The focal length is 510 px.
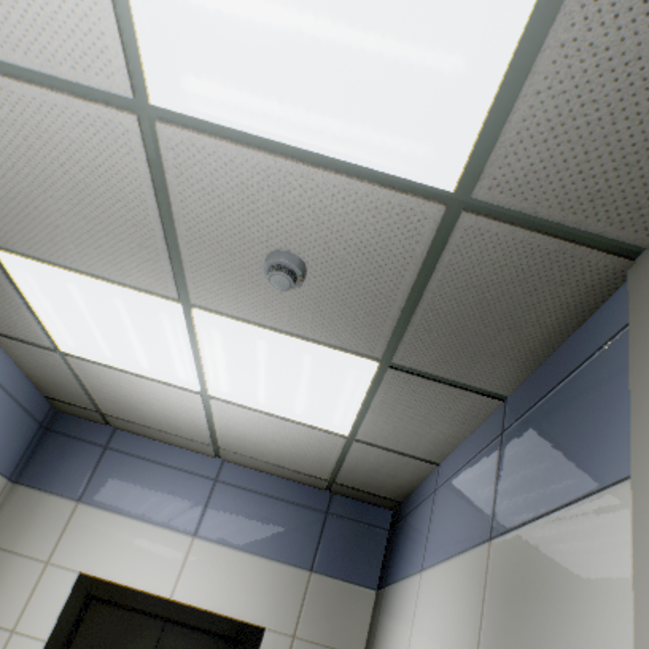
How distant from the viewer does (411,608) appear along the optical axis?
110 inches

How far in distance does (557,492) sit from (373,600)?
2.83 meters

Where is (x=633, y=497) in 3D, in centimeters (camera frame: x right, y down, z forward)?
(76, 43, 119)

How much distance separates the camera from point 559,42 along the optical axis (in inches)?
47.7

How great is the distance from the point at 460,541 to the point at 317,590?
1990mm

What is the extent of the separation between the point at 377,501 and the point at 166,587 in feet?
6.01

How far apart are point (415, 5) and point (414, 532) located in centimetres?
298

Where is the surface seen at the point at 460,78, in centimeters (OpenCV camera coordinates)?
(33, -58, 133)

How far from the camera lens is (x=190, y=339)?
9.12ft

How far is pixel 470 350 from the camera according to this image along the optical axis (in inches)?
85.6

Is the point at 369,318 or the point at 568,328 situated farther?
the point at 369,318

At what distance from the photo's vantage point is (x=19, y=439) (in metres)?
4.01

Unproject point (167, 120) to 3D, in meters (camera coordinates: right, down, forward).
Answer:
(-0.48, -0.62, 1.68)

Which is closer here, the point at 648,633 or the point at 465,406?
the point at 648,633

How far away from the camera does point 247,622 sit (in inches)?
143

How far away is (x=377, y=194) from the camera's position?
1.67 metres

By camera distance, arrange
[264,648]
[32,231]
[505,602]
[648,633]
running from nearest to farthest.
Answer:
[648,633]
[505,602]
[32,231]
[264,648]

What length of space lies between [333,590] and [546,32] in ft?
12.7

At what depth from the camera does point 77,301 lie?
9.00 ft

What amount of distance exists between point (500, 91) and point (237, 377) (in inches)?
82.0

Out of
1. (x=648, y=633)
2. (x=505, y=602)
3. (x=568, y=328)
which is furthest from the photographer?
(x=568, y=328)

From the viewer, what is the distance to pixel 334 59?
1.38 m
